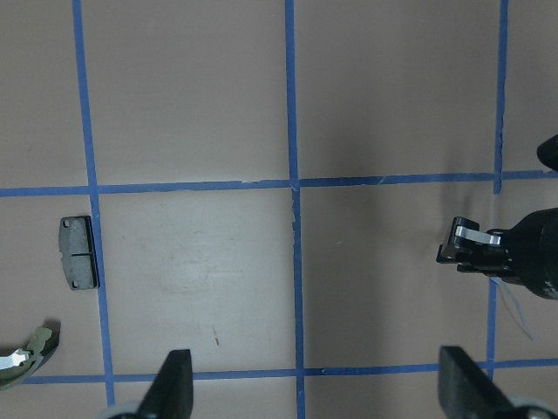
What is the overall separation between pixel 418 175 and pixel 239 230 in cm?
22.3

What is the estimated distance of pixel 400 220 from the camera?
1.599 feet

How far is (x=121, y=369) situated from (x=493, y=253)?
17.69 inches

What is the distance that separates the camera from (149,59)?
18.26 inches

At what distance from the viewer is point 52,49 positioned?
0.46m

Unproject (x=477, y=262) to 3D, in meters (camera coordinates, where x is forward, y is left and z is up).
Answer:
(0.387, -0.188, -0.049)

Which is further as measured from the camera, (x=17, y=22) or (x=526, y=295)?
(x=526, y=295)

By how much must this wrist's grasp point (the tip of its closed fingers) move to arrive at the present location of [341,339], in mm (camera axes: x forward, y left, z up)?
(345, -63, -102)

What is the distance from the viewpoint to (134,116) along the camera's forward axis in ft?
1.55

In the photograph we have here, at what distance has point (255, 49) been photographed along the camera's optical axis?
463 mm

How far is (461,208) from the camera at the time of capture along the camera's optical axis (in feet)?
1.59

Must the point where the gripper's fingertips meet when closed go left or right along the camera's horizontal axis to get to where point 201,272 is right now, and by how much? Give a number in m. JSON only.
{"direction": "left", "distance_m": 0.110}

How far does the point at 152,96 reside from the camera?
1.539 ft

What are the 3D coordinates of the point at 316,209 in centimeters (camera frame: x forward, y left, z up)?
(48.5, -4.3, 0.3)

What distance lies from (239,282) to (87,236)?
0.617 ft

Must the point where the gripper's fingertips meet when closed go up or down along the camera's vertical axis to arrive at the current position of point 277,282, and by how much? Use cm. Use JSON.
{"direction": "down", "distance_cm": 3.0}

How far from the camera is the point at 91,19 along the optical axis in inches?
18.03

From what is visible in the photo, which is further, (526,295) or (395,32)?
(526,295)

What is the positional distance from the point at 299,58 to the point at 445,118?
0.18 metres

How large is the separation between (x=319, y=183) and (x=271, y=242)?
0.299 feet

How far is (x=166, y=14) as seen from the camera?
45.8 centimetres

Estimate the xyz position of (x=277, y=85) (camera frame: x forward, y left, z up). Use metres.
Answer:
(0.468, 0.004, 0.146)

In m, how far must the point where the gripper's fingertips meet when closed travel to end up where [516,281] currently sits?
0.29

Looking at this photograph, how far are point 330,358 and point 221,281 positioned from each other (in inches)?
6.58
